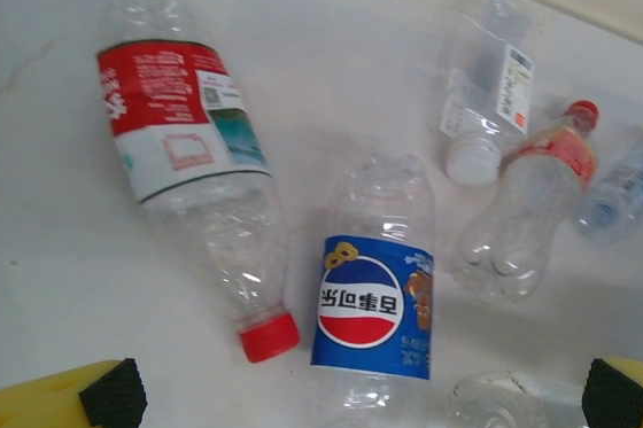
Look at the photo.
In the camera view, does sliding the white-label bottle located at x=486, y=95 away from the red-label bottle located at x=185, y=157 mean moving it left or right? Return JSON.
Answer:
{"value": "right"}
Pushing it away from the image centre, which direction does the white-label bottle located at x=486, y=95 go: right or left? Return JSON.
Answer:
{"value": "right"}
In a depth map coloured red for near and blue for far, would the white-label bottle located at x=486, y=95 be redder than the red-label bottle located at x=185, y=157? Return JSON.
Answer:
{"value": "no"}
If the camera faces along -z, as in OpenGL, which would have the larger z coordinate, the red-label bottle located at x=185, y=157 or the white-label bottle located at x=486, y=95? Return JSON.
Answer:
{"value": "the red-label bottle"}
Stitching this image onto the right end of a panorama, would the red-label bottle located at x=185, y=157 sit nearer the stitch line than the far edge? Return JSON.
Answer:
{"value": "yes"}
